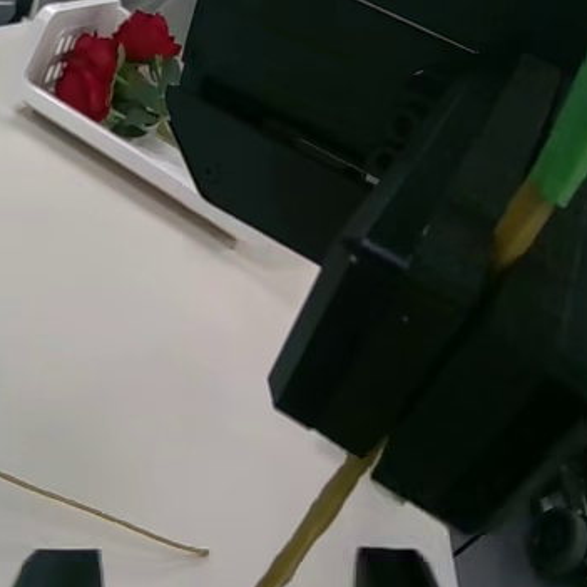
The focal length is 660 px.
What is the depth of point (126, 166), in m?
0.759
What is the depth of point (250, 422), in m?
0.546
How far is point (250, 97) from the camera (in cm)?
11.8
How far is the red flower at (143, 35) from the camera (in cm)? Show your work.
Real span ~ 6.1 cm
Endpoints: (132, 15), (156, 57)
Span in pixels = sqrt((156 - 132)**2 + (57 - 15)**2) = 48 px
Distance = focal length * real span / span in pixels = 660 * 6.1 / 48 = 83.9 cm
